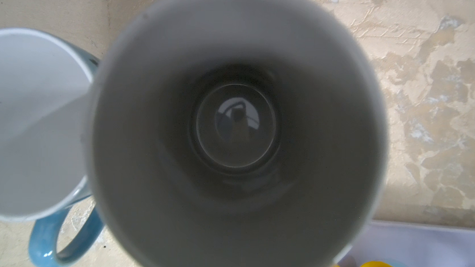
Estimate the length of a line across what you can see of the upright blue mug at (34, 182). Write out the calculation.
Real span ≈ 11.4 cm
Edges: (29, 29), (37, 266)
Span in pixels = √((37 − 29)² + (266 − 29)²) = 237 px
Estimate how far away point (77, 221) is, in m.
0.192
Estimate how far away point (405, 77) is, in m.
0.184
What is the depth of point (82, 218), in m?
0.192
